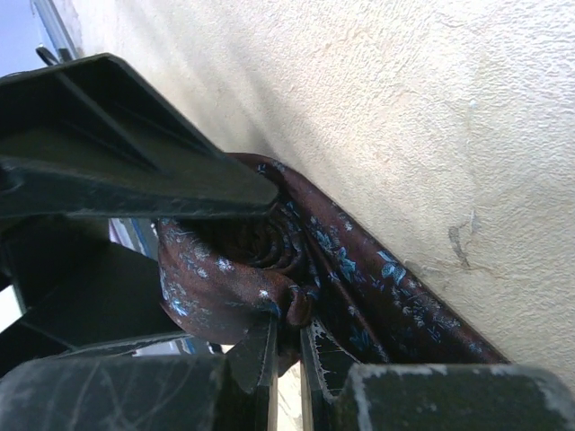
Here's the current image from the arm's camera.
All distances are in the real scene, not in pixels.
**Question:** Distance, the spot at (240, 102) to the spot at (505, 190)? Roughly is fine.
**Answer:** They're about 12 cm apart.

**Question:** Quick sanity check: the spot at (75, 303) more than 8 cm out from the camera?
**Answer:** yes

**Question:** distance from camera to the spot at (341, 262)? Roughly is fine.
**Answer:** Looks like 14 cm.

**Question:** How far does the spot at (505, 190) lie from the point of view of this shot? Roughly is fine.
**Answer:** About 9 cm.

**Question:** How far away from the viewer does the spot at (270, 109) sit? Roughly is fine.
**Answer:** Around 16 cm.

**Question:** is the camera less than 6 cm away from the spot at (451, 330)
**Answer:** no

